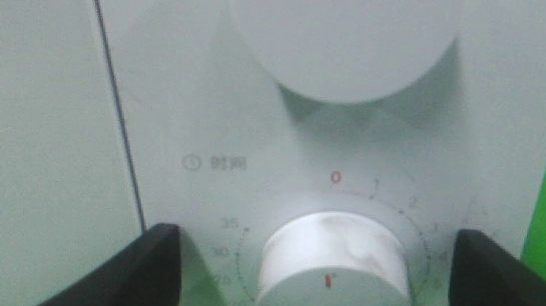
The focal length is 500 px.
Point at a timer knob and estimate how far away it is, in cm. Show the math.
Location: (337, 286)
Edge pixels: (258, 293), (411, 293)
Span in pixels = 411 - 258 = 153 px
Actual span ~ 3.4 cm
Depth = focal length * actual span / span in pixels = 500 * 3.4 / 153 = 11.1 cm
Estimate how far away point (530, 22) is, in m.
0.096
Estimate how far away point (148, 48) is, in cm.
9.8
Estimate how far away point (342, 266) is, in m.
0.106
